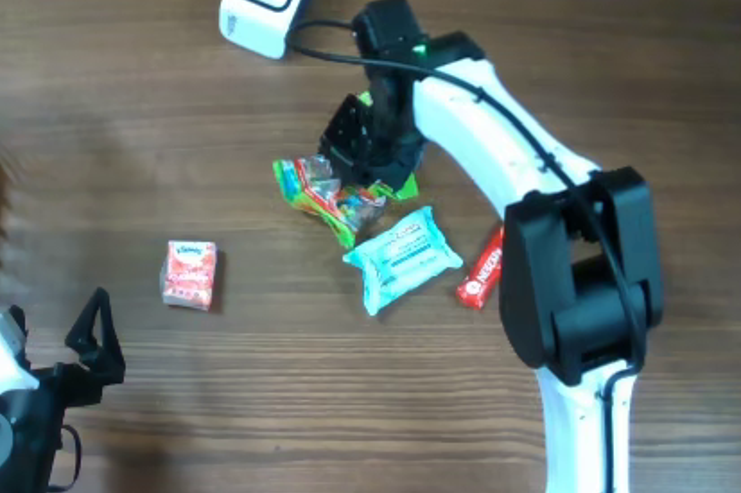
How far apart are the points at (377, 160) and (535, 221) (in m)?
0.327
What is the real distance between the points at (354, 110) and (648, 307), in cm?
40.0
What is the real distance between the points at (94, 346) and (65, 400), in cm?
6.3
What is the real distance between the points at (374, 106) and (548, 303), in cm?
34.7
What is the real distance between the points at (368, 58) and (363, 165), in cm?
11.3
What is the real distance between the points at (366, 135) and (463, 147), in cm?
18.9
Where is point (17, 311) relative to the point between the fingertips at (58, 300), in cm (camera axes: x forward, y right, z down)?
1.5, -4.4, 1.1
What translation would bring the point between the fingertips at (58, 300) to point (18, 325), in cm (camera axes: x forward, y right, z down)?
1.4, -4.2, 2.5
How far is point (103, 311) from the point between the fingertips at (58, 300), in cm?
5.7
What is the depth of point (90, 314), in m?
0.733
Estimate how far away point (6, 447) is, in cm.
60.7
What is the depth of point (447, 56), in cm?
67.5
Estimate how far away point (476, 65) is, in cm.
66.0
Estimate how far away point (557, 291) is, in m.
0.537
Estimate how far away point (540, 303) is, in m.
0.538
